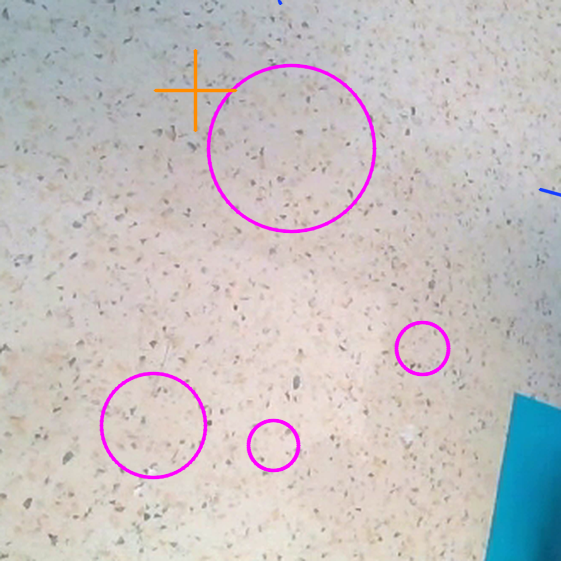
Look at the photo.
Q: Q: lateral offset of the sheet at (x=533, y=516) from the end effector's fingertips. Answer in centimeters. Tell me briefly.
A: 13.5 centimetres to the right or so.
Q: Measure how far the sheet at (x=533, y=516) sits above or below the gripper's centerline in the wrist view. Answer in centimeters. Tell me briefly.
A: That's 20.4 centimetres down, gripper frame.
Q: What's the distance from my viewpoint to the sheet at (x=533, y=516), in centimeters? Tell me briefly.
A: 32.6 centimetres or so.
